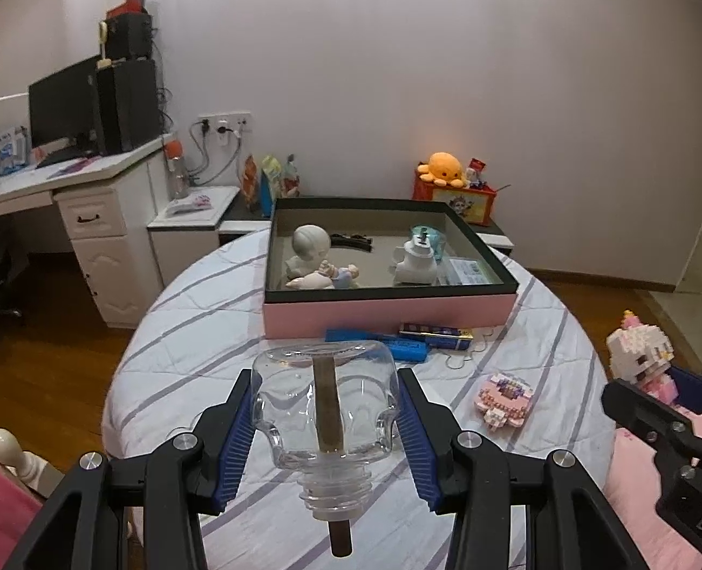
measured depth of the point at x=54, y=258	1.547m.
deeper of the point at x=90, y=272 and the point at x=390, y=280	The point at x=90, y=272.
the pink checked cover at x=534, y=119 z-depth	Pink checked cover not found.
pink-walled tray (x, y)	x=386, y=309
